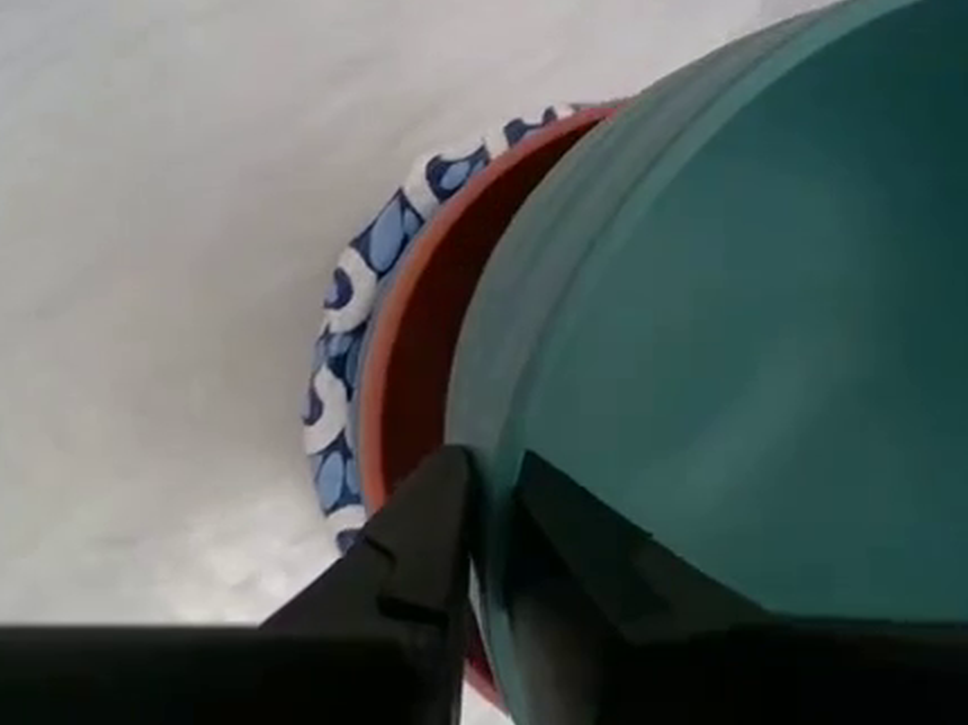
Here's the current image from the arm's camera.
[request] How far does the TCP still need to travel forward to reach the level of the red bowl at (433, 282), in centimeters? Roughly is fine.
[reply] About 7 centimeters.
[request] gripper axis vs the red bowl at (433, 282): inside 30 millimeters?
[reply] Yes.
